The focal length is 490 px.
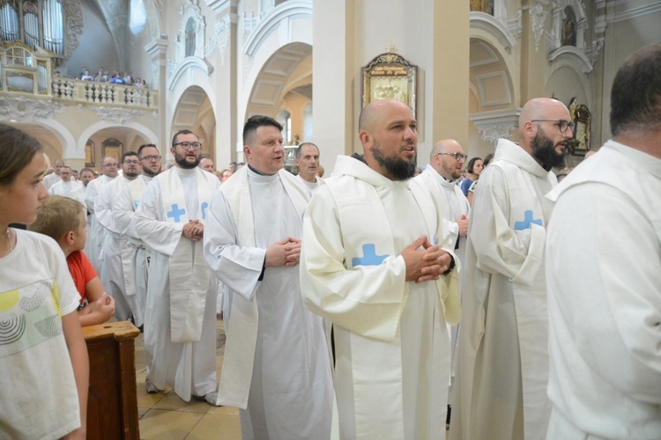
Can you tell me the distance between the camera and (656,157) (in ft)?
4.14

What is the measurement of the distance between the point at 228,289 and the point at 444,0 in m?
5.99

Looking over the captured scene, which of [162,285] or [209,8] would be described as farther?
[209,8]

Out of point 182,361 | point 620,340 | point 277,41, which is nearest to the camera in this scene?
point 620,340

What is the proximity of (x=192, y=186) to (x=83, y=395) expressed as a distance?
2492 mm

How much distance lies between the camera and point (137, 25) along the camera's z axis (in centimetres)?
2144

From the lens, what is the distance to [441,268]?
2062mm

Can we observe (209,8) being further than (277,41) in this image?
Yes

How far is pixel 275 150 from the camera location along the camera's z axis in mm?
3055

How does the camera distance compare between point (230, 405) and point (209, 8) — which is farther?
point (209, 8)

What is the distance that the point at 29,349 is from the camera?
1.60 metres

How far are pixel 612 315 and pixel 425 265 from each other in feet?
2.99

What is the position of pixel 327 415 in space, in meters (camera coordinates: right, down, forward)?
(-0.02, 1.12, 2.82)

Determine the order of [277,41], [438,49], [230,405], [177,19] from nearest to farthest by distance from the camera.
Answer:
1. [230,405]
2. [438,49]
3. [277,41]
4. [177,19]

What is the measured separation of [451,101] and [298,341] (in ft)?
19.0

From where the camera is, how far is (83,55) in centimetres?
2262

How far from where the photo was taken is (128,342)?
2.43 m

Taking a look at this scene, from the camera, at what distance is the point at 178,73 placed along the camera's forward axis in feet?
53.8

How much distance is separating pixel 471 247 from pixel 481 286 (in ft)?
0.76

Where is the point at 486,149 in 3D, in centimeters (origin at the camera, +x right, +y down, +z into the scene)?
(429, -196, 1365)

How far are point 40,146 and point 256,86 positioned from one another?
35.3 feet

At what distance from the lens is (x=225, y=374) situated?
2.82 meters

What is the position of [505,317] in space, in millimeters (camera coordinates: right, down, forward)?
(971, 541, 2748)
